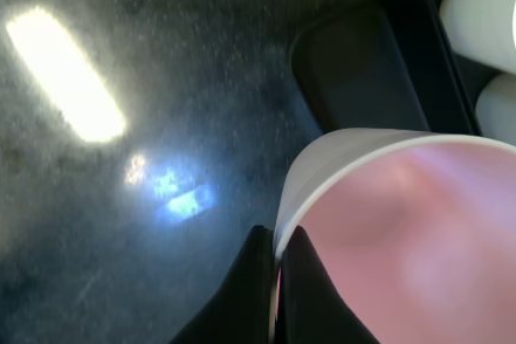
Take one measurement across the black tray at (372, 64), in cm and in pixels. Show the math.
True size ~ 9.3 cm
Edge pixels: (309, 105), (450, 53)
Size in pixels = sqrt((450 - 309)**2 + (105 - 53)**2) = 150 px
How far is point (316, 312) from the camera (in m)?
0.064
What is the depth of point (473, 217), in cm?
12.2
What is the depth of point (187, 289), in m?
0.286
